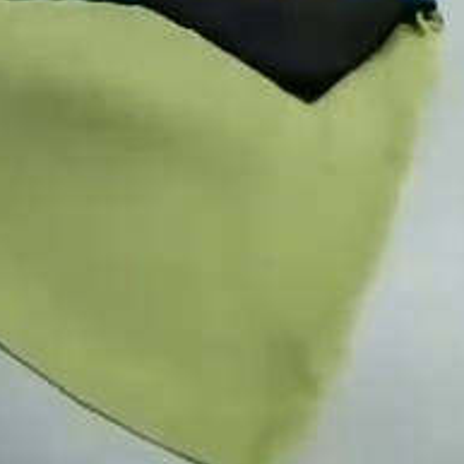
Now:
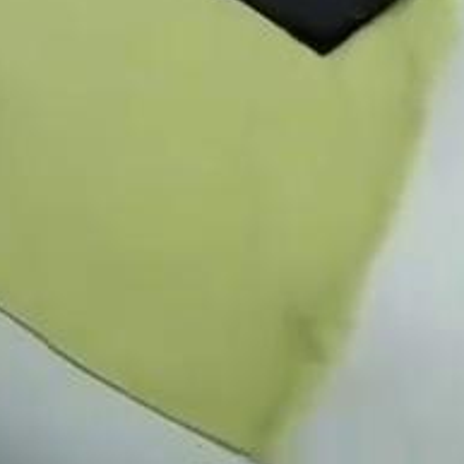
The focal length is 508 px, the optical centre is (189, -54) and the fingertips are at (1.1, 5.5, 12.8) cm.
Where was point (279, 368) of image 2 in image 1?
[271, 397]
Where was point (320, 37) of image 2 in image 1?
[307, 86]
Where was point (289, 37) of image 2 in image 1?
[277, 87]
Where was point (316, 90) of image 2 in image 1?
[303, 136]
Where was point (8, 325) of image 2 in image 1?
[6, 361]
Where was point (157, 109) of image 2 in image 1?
[150, 157]
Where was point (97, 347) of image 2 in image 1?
[91, 380]
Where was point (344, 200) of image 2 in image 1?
[333, 238]
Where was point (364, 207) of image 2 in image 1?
[351, 245]
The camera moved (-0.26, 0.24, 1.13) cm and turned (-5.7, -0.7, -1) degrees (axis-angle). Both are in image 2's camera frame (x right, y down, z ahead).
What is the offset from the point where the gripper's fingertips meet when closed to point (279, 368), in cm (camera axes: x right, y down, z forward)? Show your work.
Same point in image 1: (271, 397)
Lens distortion: too large to triangulate
Depth ≈ 12.2 cm
Right of the camera ≈ 2.9 cm
Down from the camera ≈ 13.9 cm
Offset = (right, down, depth) - fingertips = (2.9, 13.9, 12.2) - (1.1, 5.5, 12.8) = (1.8, 8.4, -0.6) cm
Would the fingertips close on that exact spot? no
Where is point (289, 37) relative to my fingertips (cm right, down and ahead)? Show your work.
Same point in image 1: (277, 87)
Lens distortion: small
Corrected for the turn = (277, 87) rotated by (5.7, 0.7, 1) degrees = (279, 36)
Shift in x = 279 - 289 = -10 px
Pixels from centre = 279 - 189 = 90 px
Depth = (focal length * move right - pixels from centre * move ahead) / shift = (508 * (-0.26) - 90 * 1.13) / (-10) = (-132.08 - 101.7) / (-10) = -233.78 / (-10) = 23.4 cm
Right of the camera = (x - centre x) * depth / focal length = (289 - 189) * 23.4 / 508 = 4.6 cm
Down from the camera = (y - centre y) * depth / focal length = (37 - (-54)) * 23.4 / 508 = 4.2 cm
Offset = (right, down, depth) - fingertips = (4.6, 4.2, 23.4) - (1.1, 5.5, 12.8) = (3.5, -1.3, 10.6) cm
Would the fingertips close on that exact spot? no
